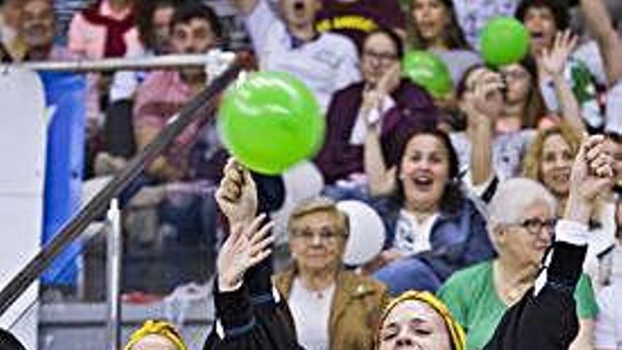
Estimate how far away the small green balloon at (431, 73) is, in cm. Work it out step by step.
Edges: (404, 54), (453, 89)
Physical size ~ 31.9 cm
Size in pixels = sqrt((453 - 404)**2 + (89 - 54)**2) = 60 px
Focal length ~ 4210 px
Distance from the camera = focal length * physical size / size in pixels = 4210 * 31.9 / 60 = 2238.3 cm
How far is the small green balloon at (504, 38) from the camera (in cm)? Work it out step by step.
Edges: (503, 15), (503, 65)
Physical size ~ 25.0 cm
Size in pixels = 65 - 15 = 50 px
Distance from the camera = focal length * physical size / size in pixels = 4210 * 25.0 / 50 = 2105.0 cm
